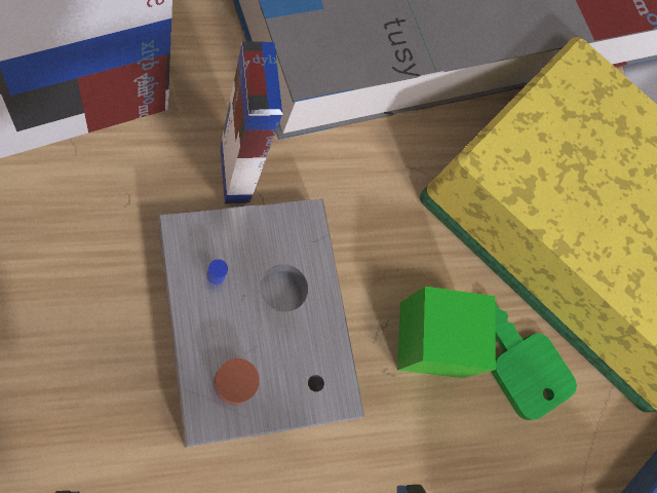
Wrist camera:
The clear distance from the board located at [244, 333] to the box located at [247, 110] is 0.005 m.
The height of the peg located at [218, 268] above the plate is 0.008 m.
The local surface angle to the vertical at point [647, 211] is 90°.
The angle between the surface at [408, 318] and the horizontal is 90°.
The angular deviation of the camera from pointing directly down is 22°.
